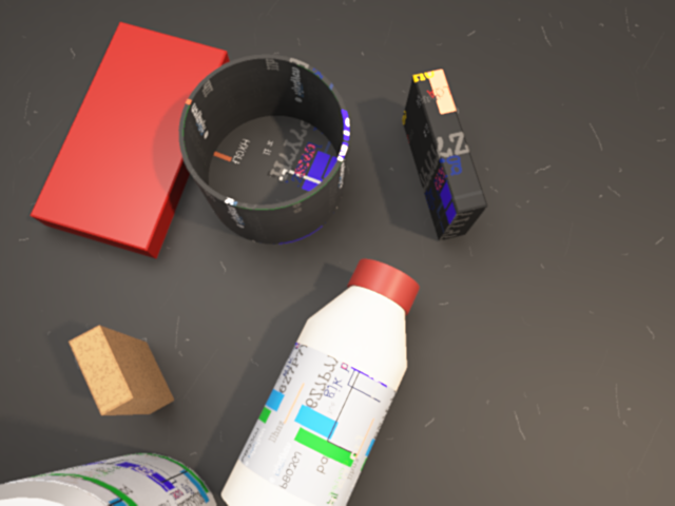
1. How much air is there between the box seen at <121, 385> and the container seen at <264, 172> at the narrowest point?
Approximately 0.067 m
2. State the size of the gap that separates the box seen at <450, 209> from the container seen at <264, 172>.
Approximately 0.036 m
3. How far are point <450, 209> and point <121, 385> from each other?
Approximately 0.154 m
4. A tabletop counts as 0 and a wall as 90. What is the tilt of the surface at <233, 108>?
Approximately 89°
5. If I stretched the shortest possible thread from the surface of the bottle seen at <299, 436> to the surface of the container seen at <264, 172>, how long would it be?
Approximately 0.030 m
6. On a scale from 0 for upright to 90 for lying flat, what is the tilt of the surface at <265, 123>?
Approximately 90°
